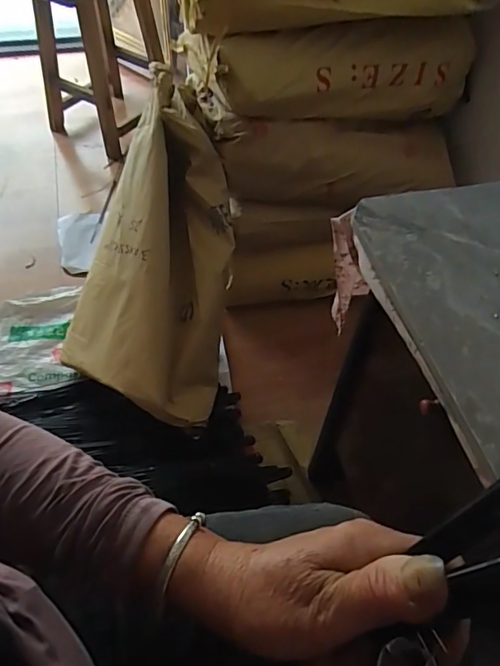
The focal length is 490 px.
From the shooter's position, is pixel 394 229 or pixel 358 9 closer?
pixel 394 229

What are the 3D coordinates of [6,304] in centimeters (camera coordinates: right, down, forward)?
(-71.7, -8.1, 145.0)

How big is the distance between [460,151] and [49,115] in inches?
69.75

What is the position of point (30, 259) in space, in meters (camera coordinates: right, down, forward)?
(-0.730, -0.241, 1.646)

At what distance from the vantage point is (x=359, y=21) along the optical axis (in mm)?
1065

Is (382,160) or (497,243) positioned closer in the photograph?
(497,243)

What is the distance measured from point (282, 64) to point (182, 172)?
1.049 feet

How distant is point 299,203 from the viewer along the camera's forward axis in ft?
4.18

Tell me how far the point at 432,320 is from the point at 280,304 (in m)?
1.06

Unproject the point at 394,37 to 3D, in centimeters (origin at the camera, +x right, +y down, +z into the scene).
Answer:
(31.9, -64.8, 110.1)

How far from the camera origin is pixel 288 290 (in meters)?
1.45

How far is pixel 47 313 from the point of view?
145.8 cm

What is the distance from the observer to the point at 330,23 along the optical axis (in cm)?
106.0

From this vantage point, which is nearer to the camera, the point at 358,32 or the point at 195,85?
the point at 358,32

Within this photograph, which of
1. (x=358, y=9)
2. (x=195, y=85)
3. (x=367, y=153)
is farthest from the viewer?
(x=195, y=85)

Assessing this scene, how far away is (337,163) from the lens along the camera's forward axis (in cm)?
119.8

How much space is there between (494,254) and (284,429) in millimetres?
817

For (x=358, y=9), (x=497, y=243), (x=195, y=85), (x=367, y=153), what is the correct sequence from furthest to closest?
1. (x=195, y=85)
2. (x=367, y=153)
3. (x=358, y=9)
4. (x=497, y=243)

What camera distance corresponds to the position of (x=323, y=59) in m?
1.14

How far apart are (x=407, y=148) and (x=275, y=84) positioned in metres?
0.44

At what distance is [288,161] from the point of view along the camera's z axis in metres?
1.19

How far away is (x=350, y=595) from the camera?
7.79 inches

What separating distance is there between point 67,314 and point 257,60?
2.832ft
